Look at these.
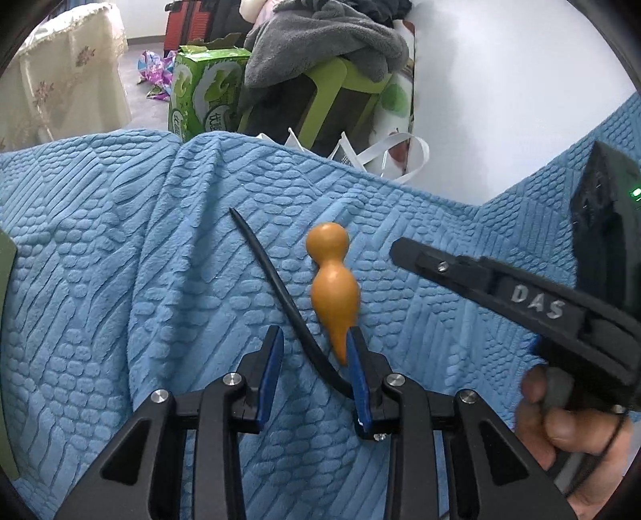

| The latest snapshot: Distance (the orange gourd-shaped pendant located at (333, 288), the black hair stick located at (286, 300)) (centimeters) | 2.8 |
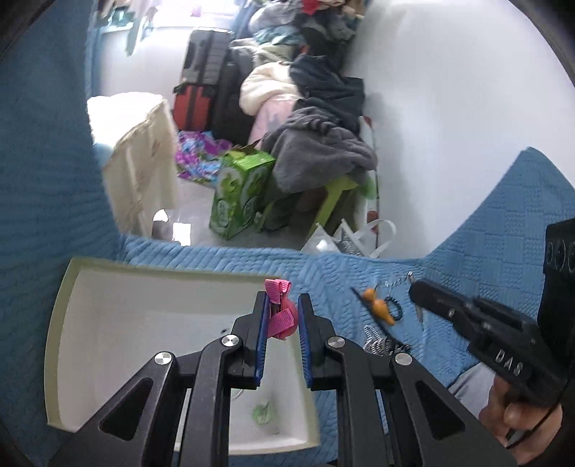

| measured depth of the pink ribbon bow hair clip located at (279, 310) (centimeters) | 12.2 |
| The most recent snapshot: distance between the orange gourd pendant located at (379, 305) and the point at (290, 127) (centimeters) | 66.1 |
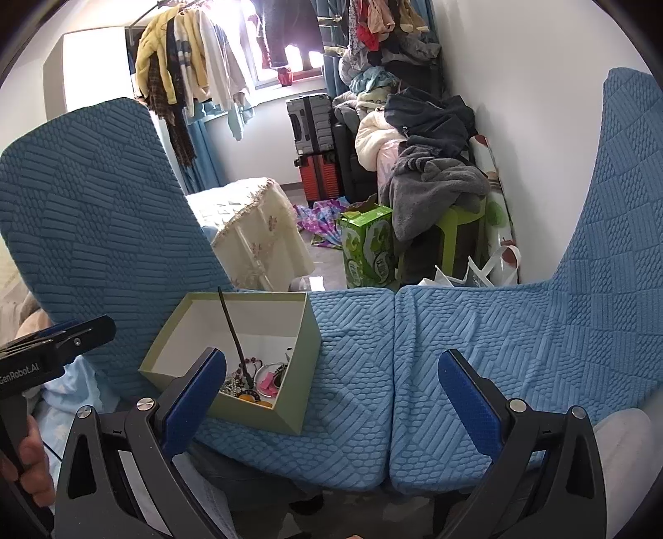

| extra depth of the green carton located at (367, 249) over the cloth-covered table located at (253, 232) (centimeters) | 19.7 |
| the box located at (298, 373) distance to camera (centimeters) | 31.1 |
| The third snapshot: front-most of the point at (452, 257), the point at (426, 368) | point at (426, 368) |
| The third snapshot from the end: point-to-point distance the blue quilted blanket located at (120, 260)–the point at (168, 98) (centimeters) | 106.9 |
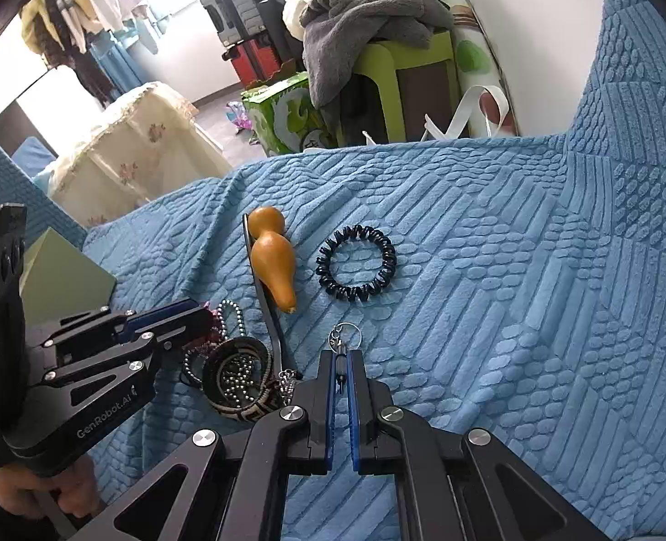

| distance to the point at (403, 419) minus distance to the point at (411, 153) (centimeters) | -16.0 |
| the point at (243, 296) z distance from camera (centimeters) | 19.1 |
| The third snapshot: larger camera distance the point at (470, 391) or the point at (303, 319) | point at (303, 319) |
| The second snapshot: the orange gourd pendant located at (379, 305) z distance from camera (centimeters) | 36.8 |
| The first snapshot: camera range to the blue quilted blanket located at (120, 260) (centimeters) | 11.3 |
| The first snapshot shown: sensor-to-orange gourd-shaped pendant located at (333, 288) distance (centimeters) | 13.6 |
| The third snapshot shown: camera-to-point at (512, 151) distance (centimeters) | 62.9 |
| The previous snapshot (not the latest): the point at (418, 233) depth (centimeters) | 76.6 |
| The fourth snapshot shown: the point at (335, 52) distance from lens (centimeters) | 40.0 |
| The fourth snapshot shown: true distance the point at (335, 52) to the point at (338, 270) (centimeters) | 45.5 |
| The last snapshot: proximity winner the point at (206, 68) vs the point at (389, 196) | point at (389, 196) |
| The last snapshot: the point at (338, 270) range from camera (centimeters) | 18.5 |
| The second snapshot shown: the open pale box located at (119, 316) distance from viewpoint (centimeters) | 23.1 |
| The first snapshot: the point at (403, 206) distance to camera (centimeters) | 24.5 |
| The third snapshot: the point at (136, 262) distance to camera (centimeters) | 32.8 |
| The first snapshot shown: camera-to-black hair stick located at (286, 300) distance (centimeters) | 14.1 |
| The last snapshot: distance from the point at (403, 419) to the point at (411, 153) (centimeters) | 22.6 |
